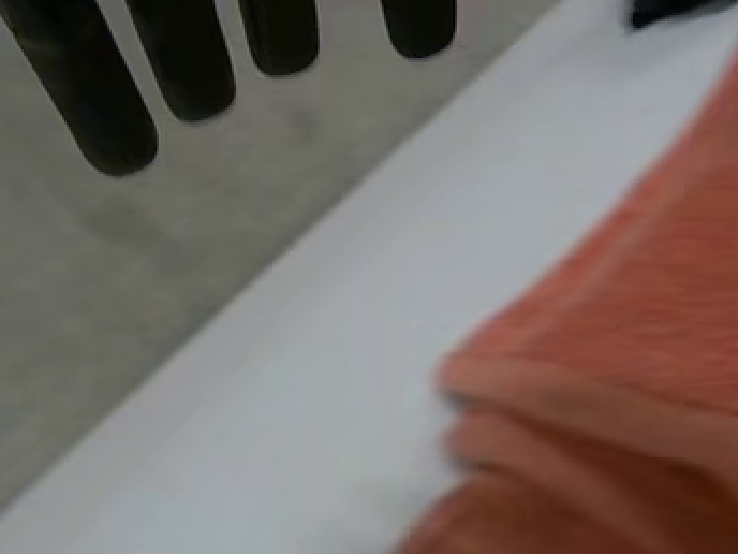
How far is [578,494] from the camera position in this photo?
0.22m

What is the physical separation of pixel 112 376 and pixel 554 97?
1.258 feet

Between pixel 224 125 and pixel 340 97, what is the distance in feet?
0.37

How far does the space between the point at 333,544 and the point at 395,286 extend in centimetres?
19.7

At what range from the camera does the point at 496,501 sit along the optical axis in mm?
241

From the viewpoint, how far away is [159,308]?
0.66 m

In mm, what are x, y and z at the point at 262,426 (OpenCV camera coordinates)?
(-52, 74, 417)

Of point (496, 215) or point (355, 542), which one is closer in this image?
point (355, 542)

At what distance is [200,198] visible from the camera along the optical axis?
2.238 feet

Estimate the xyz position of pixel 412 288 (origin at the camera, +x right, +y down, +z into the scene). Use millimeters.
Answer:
(23, 6, 441)

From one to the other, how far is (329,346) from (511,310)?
0.14m

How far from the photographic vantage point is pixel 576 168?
43.8 cm

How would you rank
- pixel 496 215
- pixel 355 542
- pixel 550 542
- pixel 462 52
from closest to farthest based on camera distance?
pixel 550 542 < pixel 355 542 < pixel 496 215 < pixel 462 52

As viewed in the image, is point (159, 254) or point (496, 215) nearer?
point (496, 215)

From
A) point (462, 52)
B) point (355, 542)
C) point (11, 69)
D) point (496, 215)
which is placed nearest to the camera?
point (355, 542)

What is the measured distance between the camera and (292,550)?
11.82 inches

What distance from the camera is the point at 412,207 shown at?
57.4cm

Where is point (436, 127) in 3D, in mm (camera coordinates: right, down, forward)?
(60, -132, 745)

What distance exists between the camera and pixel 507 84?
701 millimetres

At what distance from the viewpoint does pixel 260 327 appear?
568mm

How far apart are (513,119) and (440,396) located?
1.066ft

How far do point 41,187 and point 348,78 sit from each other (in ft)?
0.91
